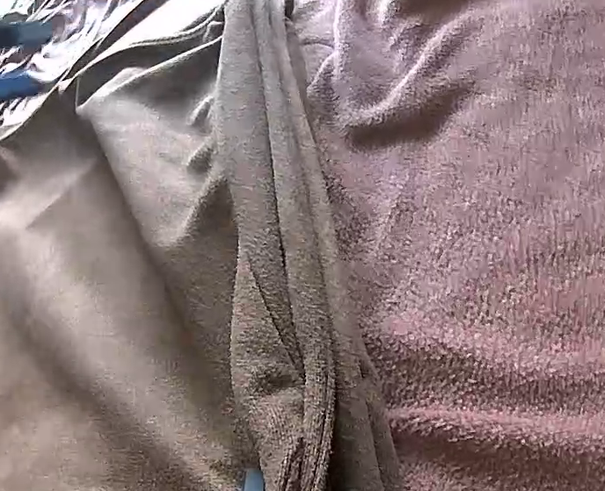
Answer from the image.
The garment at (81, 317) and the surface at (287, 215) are 8.6 cm apart.
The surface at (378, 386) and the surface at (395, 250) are 4.9 cm apart.
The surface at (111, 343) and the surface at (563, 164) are 15.1 cm apart.
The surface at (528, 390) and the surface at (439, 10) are 18.0 cm apart.
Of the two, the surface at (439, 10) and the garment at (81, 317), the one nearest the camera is the garment at (81, 317).
